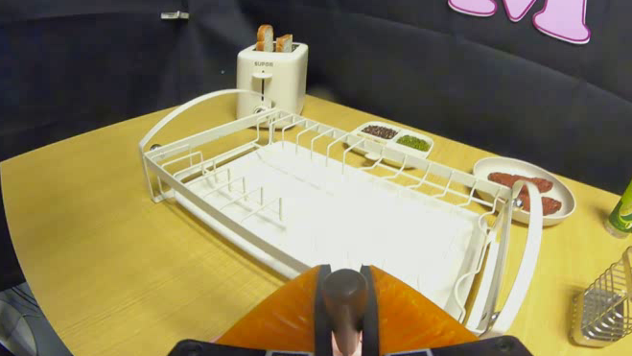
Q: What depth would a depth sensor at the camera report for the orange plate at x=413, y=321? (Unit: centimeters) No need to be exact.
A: 10 cm
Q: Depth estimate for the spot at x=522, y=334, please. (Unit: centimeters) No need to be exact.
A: 21 cm
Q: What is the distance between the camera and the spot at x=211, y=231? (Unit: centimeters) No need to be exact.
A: 31 cm
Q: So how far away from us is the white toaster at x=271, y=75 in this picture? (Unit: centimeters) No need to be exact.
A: 48 cm
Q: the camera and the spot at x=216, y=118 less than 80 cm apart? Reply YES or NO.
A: YES
